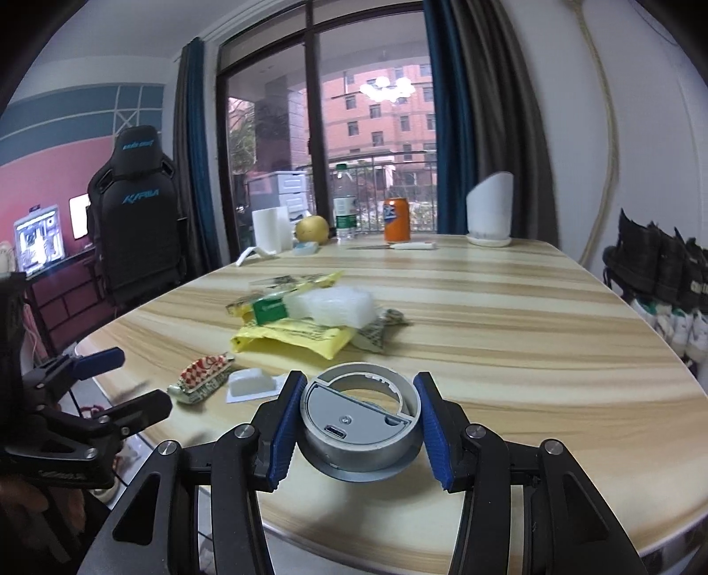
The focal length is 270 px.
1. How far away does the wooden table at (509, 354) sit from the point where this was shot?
The wooden table at (509, 354) sits about 19.6cm away.
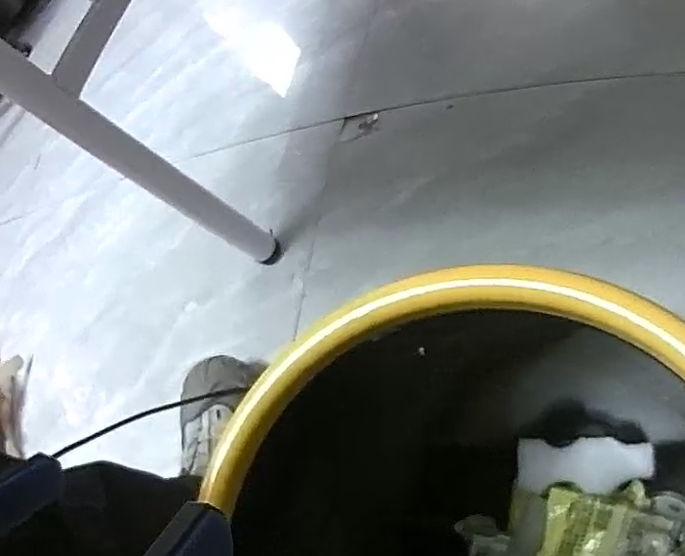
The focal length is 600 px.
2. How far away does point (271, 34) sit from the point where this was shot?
Point (271, 34) sits about 79.6cm away.
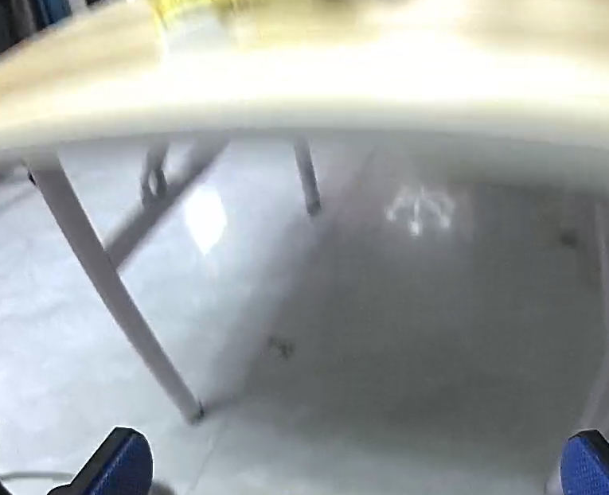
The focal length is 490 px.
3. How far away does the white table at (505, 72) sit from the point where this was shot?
The white table at (505, 72) sits about 12.8cm away.
